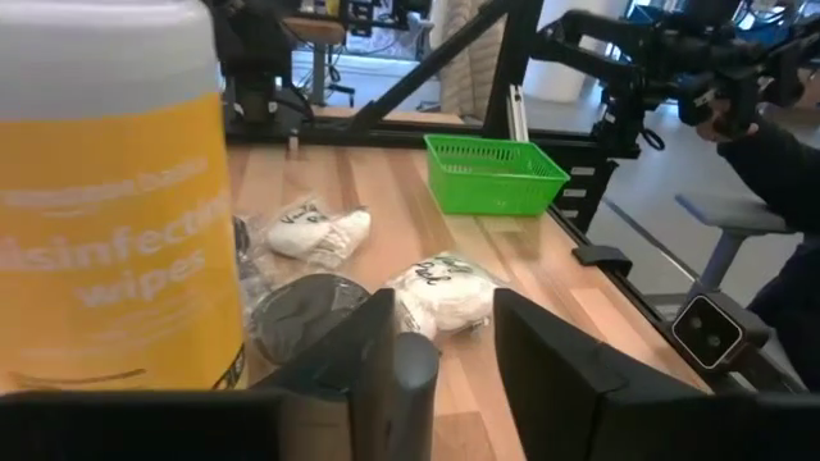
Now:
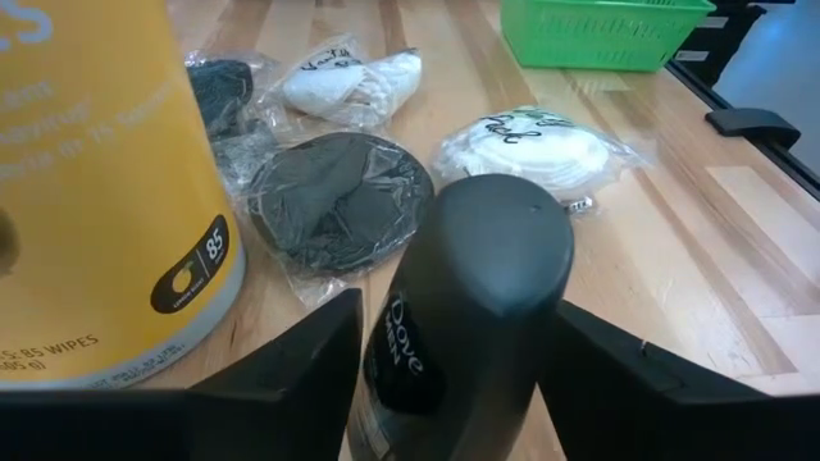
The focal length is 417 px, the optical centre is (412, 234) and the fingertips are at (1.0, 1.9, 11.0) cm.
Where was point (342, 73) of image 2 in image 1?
[313, 227]
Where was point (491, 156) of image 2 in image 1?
[419, 294]
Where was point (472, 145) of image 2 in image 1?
[406, 285]
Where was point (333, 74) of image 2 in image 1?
[306, 228]
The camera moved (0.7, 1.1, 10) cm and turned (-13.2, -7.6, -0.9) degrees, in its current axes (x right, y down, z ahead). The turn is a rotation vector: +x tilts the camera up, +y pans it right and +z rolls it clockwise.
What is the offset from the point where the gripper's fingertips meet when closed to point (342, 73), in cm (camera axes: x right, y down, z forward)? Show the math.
In image 1: (313, 227)
Lens distortion: small
Corrected for the turn = (313, 227) rotated by (13.2, 7.6, 0.9) degrees = (369, 129)
Disparity in y = 129 - 73 = 56 px
Pixels from centre = 129 - 234 = -105 px
Depth = (focal length · move down - pixels from centre · move ahead) / disparity = (417 · 1.1 - (-105) · 10) / 56 = (458.7 - (-1050)) / 56 = 1508.7 / 56 = 26.9 cm
Right of the camera = (x - centre x) · depth / focal length = (342 - 412) · 26.9 / 417 = -4.5 cm
Down from the camera = (y - centre y) · depth / focal length = (73 - 234) · 26.9 / 417 = -10.4 cm
Offset = (right, down, depth) - fingertips = (-4.5, -10.4, 26.9) - (1.0, 1.9, 11.0) = (-5.5, -12.3, 15.9) cm
Between the fingers? no
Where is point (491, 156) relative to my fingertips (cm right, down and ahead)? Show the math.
In image 1: (419, 294)
Lens distortion: small
Corrected for the turn = (419, 294) rotated by (13.2, 7.6, 0.9) degrees = (475, 198)
Disparity in y = 198 - 156 = 42 px
Pixels from centre = 198 - 234 = -36 px
Depth = (focal length · move down - pixels from centre · move ahead) / disparity = (417 · 1.1 - (-36) · 10) / 42 = (458.7 - (-360)) / 42 = 818.7 / 42 = 19.5 cm
Right of the camera = (x - centre x) · depth / focal length = (491 - 412) · 19.5 / 417 = 3.7 cm
Down from the camera = (y - centre y) · depth / focal length = (156 - 234) · 19.5 / 417 = -3.6 cm
Offset = (right, down, depth) - fingertips = (3.7, -3.6, 19.5) - (1.0, 1.9, 11.0) = (2.7, -5.5, 8.5) cm
Between the fingers? no
